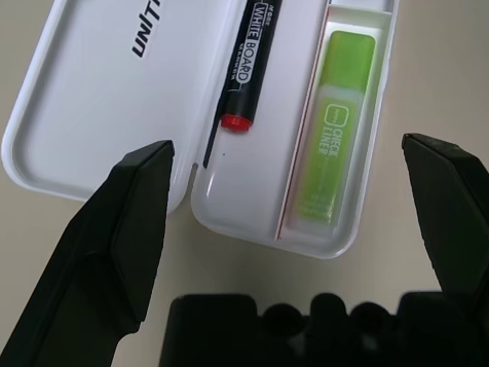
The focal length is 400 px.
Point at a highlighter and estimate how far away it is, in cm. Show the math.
Pixel: (321, 177)
Opposite edges: (309, 231), (352, 33)
Size in pixels = sqrt((352 - 309)^2 + (231 - 33)^2) = 203 px
True size: about 11.2 cm
Distance = focal length * true size / size in pixels = 400 * 11.2 / 203 = 22.1 cm
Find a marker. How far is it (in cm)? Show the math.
Pixel: (248, 68)
Opposite edges: (239, 29), (272, 37)
Size in pixels = sqrt((272 - 239)^2 + (37 - 29)^2) = 34 px
True size: about 1.9 cm
Distance = focal length * true size / size in pixels = 400 * 1.9 / 34 = 22.4 cm
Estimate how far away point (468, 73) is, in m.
0.228
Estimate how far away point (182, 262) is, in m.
0.214
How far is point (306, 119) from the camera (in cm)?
22.6
